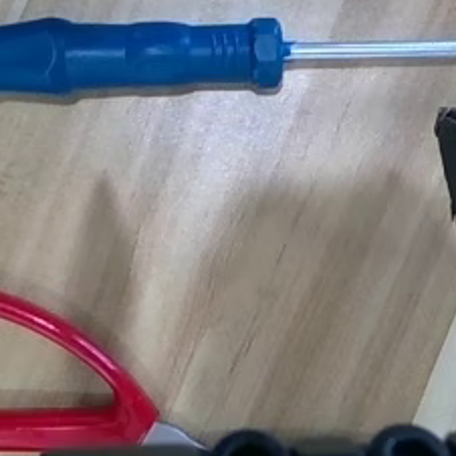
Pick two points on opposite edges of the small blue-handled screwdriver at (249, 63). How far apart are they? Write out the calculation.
Physical size ~ 1.8 cm
Edges: (249, 21), (249, 89)
Size in pixels = 89 - 21 = 68 px
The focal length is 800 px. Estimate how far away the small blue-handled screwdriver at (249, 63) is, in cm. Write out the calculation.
Distance = focal length * physical size / size in pixels = 800 * 1.8 / 68 = 21.2 cm
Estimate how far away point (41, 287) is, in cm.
21.6
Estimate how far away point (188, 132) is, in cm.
21.3
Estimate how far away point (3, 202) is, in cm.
22.1
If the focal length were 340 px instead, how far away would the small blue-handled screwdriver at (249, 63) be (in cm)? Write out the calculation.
Distance = focal length * physical size / size in pixels = 340 * 1.8 / 68 = 9.0 cm
